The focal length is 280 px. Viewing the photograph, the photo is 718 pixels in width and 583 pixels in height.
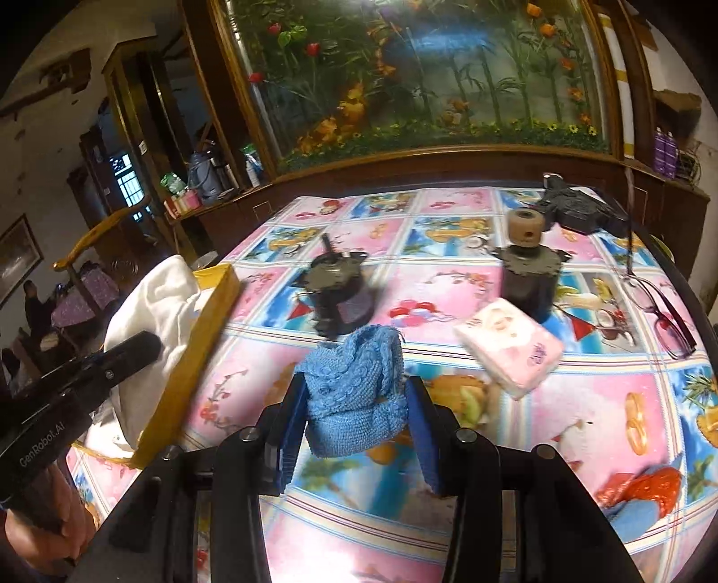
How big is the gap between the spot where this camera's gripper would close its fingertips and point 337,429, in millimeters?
29

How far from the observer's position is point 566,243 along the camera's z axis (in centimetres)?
28.8

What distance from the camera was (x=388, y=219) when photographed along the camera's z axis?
0.465 m

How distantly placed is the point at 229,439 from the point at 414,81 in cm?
138.5

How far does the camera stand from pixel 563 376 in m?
0.166

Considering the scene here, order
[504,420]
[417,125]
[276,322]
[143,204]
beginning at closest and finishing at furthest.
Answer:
[504,420], [276,322], [143,204], [417,125]

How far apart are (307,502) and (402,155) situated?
4.189 feet

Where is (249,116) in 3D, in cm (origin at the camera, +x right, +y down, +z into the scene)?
(-59.1, -108.8, 118.5)

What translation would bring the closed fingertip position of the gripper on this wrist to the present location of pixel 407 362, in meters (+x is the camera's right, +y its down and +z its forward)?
(0.043, 0.008, 0.096)

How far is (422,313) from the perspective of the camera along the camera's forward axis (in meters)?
0.265

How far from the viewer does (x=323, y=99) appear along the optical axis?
3.527 feet

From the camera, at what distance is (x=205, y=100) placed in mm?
1115

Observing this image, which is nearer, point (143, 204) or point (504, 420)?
point (504, 420)

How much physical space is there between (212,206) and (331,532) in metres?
1.796

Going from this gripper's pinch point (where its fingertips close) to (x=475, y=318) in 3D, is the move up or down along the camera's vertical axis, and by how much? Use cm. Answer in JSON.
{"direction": "up", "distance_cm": 2.9}

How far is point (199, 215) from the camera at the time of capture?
157.1 cm

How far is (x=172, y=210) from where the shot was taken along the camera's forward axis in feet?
5.551

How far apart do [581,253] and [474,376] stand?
0.819 ft

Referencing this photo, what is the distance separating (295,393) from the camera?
0.105m

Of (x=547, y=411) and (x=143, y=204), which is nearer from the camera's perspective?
(x=547, y=411)

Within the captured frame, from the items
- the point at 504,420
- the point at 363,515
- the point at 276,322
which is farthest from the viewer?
the point at 276,322

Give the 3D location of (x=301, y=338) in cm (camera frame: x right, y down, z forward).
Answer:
(-5.6, 3.0, 28.5)

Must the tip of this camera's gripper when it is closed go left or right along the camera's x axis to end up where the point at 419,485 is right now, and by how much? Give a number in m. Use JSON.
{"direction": "right", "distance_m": 0.040}

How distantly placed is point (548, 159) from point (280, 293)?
120.6cm

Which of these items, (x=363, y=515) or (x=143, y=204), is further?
(x=143, y=204)

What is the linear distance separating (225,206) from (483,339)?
5.464 ft

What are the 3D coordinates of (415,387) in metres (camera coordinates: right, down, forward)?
(0.025, 0.032, 0.109)
